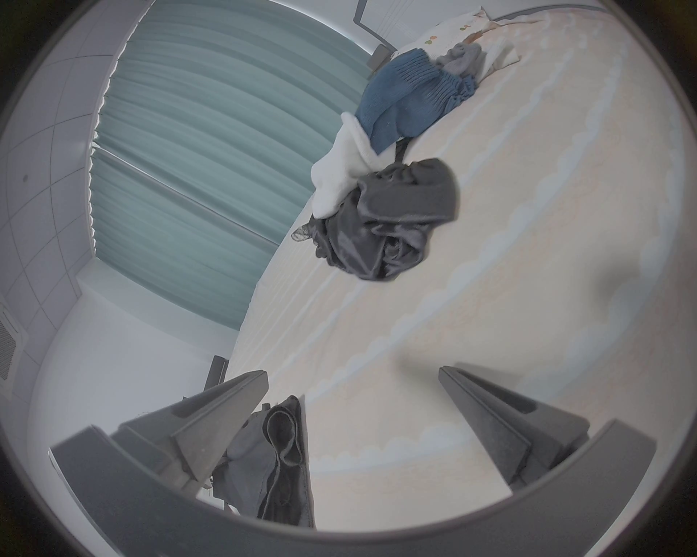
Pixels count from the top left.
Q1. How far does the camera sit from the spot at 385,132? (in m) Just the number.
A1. 0.234

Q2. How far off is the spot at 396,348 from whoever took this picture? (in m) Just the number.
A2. 0.132

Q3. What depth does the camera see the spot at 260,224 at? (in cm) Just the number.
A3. 154.9

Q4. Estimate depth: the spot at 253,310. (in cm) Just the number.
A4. 98.3

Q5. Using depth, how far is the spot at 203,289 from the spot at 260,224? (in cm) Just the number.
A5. 114.1

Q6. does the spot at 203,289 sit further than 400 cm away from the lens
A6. No.

